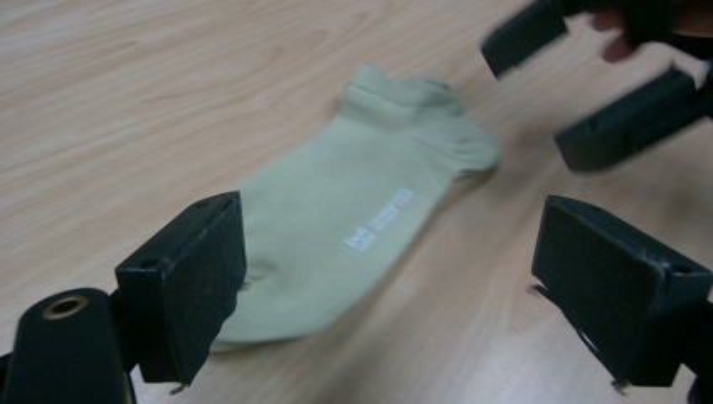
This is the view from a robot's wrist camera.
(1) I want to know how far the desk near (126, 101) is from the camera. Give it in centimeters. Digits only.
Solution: 21.0
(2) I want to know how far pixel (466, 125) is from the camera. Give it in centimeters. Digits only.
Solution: 23.9
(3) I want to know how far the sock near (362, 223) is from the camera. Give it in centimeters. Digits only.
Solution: 18.4
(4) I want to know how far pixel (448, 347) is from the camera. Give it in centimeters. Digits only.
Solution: 15.4
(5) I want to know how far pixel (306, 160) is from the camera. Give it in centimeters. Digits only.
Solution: 20.2
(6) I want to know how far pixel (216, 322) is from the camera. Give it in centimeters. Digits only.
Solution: 8.5
